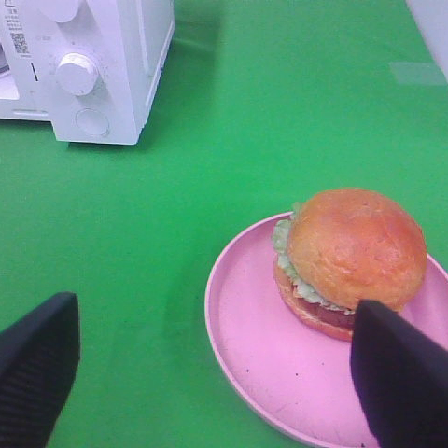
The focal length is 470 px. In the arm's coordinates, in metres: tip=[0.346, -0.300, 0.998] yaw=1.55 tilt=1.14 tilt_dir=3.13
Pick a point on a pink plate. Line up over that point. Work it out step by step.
Pink plate: at (287, 369)
Spot straight below the gripper: below the picture
Gap right in the picture ≈ 0.058 m
Gap up in the picture ≈ 0.104 m
Picture right, in the arm's axes = (cos(yaw), sin(yaw)) = (cos(1.55), sin(1.55)) = (0.021, 1.000)
Picture up, in the arm's axes = (-sin(yaw), cos(yaw)) = (-1.000, 0.021)
Move = gap right * picture right + gap up * picture up = 0.058 * (0.021, 1.000) + 0.104 * (-1.000, 0.021) = (-0.103, 0.060) m
Target = tip + move = (0.346, -0.300) + (-0.103, 0.060) = (0.243, -0.240) m
Distance to move = sqrt((-0.103)^2 + 0.060^2) = 0.119 m
Lined up already (within 0.02 m)? 0.119 >= 0.02, so no
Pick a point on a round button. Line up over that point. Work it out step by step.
Round button: at (76, 75)
Spot straight below the gripper: below the picture
Gap right in the picture ≈ -0.131 m
Gap up in the picture ≈ 0.336 m
Picture right, in the arm's axes = (cos(yaw), sin(yaw)) = (cos(1.55), sin(1.55)) = (0.021, 1.000)
Picture up, in the arm's axes = (-sin(yaw), cos(yaw)) = (-1.000, 0.021)
Move = gap right * picture right + gap up * picture up = -0.131 * (0.021, 1.000) + 0.336 * (-1.000, 0.021) = (-0.339, -0.124) m
Target = tip + move = (0.346, -0.300) + (-0.339, -0.124) = (0.007, -0.424) m
Distance to move = sqrt((-0.339)^2 + (-0.124)^2) = 0.361 m
Lined up already (within 0.02 m)? 0.361 >= 0.02, so no
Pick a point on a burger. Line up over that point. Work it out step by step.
Burger: at (349, 247)
Spot straight below the gripper: below the picture
Gap right in the picture ≈ 0.097 m
Gap up in the picture ≈ 0.153 m
Picture right, in the arm's axes = (cos(yaw), sin(yaw)) = (cos(1.55), sin(1.55)) = (0.021, 1.000)
Picture up, in the arm's axes = (-sin(yaw), cos(yaw)) = (-1.000, 0.021)
Move = gap right * picture right + gap up * picture up = 0.097 * (0.021, 1.000) + 0.153 * (-1.000, 0.021) = (-0.151, 0.100) m
Target = tip + move = (0.346, -0.300) + (-0.151, 0.100) = (0.195, -0.200) m
Distance to move = sqrt((-0.151)^2 + 0.100^2) = 0.181 m
Lined up already (within 0.02 m)? 0.181 >= 0.02, so no
